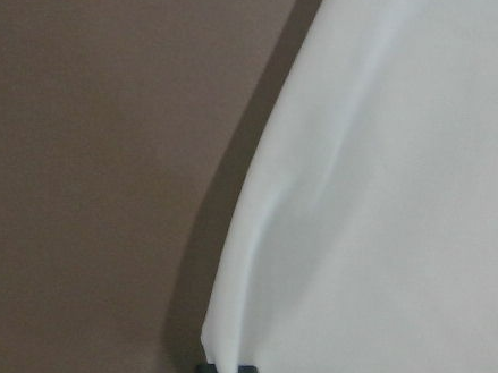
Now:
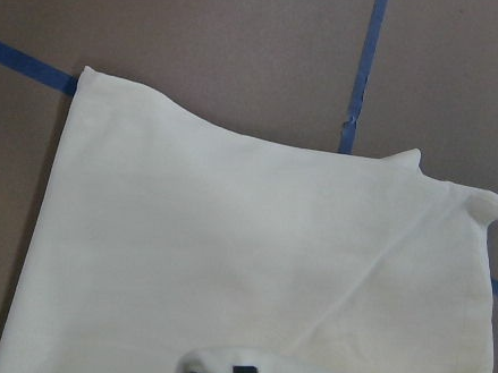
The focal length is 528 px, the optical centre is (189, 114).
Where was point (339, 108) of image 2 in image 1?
out of view
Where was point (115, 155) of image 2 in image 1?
out of view
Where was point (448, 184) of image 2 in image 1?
out of view
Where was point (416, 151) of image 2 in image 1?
out of view
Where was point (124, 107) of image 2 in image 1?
out of view
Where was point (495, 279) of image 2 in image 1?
out of view
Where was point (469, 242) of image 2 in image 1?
out of view
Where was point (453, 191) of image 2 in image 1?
out of view
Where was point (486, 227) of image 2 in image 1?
out of view
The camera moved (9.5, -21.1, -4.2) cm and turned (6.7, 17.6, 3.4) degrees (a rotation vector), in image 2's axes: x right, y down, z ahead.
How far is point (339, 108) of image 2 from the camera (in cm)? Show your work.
Match in image 1: out of view, so can't triangulate
Estimated depth ≈ 34.1 cm
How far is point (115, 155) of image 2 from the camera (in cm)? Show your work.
Match in image 1: out of view, so can't triangulate
Estimated depth ≈ 27.4 cm
